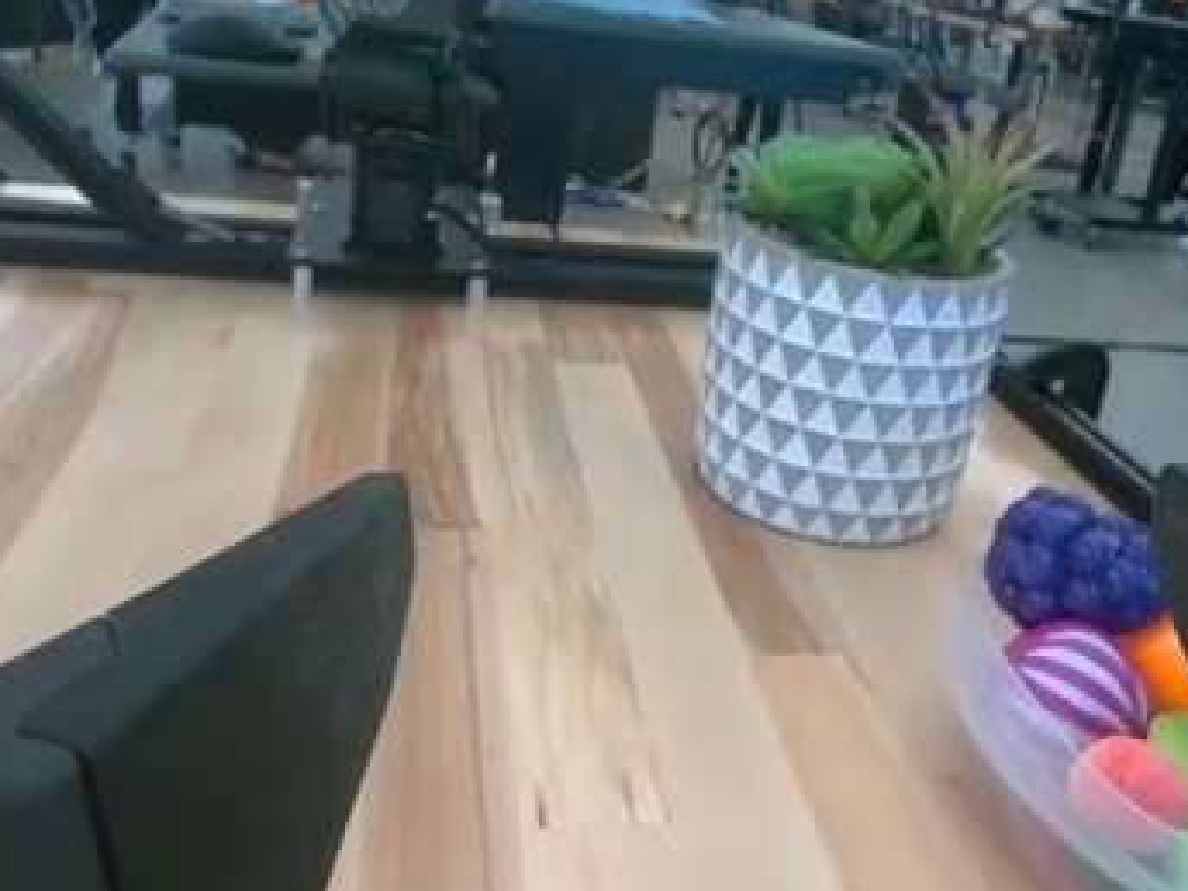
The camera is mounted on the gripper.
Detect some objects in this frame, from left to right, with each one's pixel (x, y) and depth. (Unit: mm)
- patterned plant pot: [840, 402], 466 mm
- green succulent plant: [903, 202], 488 mm
- purple toy cauliflower: [1051, 557], 358 mm
- pink toy ball: [1072, 668], 334 mm

